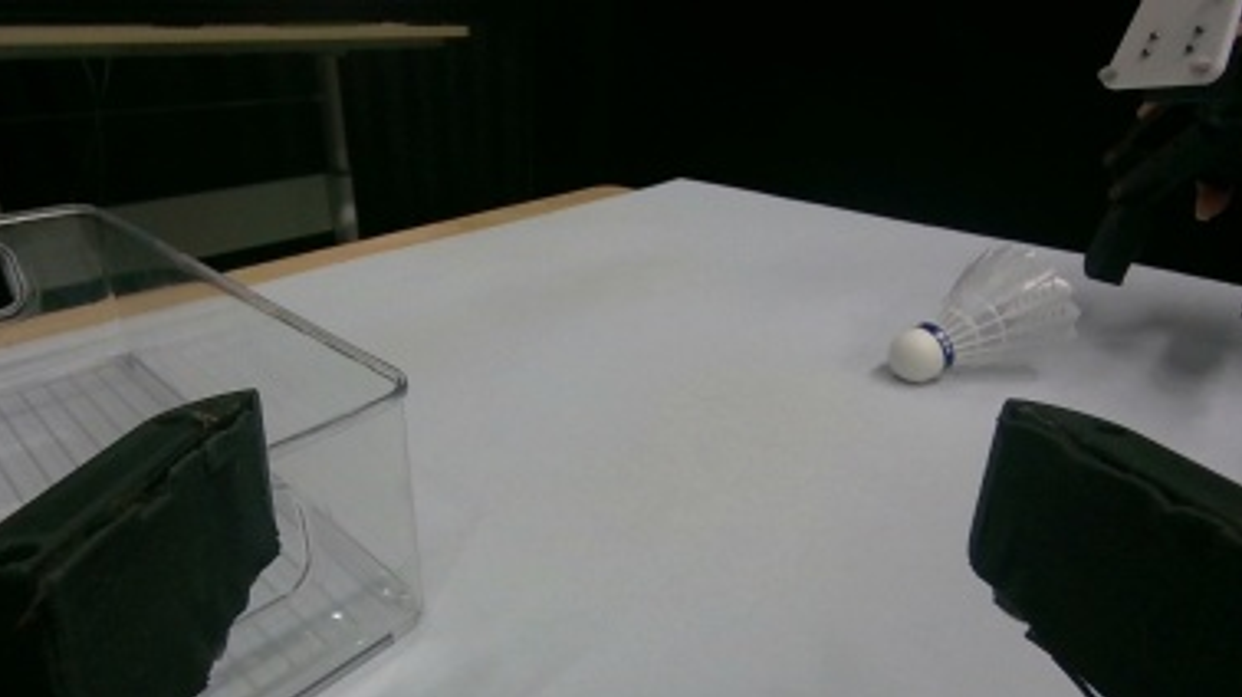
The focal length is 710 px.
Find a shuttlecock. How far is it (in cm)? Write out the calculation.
Pixel: (990, 313)
Edges: (899, 332), (1070, 283)
Size in pixels = sqrt((1070 - 899)^2 + (332 - 283)^2) = 178 px
Real size ≈ 9.1 cm
Distance from the camera = focal length * real size / size in pixels = 710 * 9.1 / 178 = 36.3 cm
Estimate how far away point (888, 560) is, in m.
0.241
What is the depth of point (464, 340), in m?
0.388
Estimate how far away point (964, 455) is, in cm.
29.9
